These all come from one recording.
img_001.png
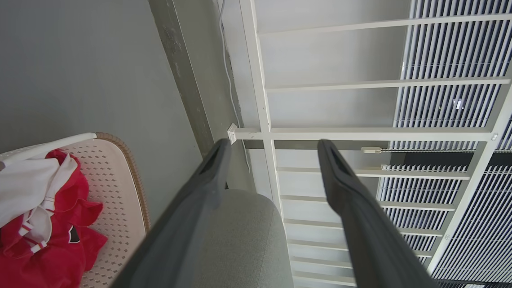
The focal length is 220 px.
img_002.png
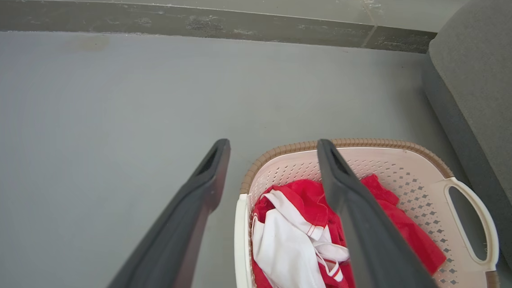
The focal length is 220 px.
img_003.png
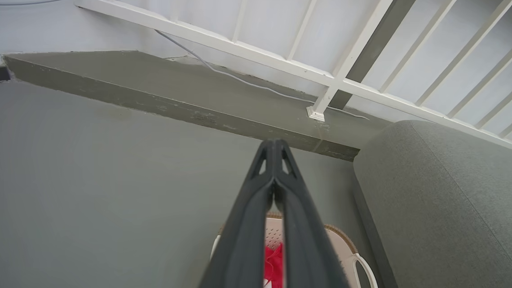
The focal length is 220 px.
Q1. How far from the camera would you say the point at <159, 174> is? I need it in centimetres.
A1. 57.6

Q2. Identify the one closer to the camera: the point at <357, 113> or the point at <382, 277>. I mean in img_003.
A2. point at <382, 277>

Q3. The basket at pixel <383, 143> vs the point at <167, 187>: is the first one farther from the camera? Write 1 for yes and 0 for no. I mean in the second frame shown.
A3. 0

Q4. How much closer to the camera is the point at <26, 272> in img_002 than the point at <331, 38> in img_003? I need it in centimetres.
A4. 61.3

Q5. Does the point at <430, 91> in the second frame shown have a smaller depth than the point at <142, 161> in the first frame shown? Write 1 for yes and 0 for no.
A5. 1

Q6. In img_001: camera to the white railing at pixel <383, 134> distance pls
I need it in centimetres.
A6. 79.0

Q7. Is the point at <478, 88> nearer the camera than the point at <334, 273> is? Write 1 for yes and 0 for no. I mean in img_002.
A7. 0

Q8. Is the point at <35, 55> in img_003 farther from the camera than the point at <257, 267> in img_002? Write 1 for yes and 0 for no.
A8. 1

